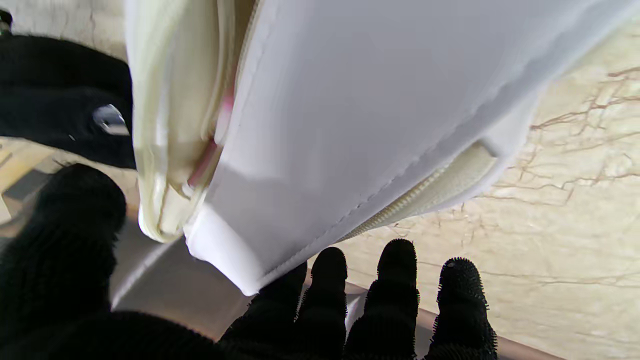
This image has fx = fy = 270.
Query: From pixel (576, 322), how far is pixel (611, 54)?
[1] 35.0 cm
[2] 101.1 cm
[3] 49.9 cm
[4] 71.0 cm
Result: [1]
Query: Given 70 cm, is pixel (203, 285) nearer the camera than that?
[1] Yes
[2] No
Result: [1]
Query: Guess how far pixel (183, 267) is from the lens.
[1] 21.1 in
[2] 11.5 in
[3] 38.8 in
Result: [1]
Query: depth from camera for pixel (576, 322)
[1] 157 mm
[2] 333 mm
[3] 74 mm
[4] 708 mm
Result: [2]
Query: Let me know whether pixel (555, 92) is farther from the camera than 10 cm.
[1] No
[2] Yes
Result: [2]
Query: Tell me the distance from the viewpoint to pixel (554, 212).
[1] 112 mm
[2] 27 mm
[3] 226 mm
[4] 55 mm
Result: [3]
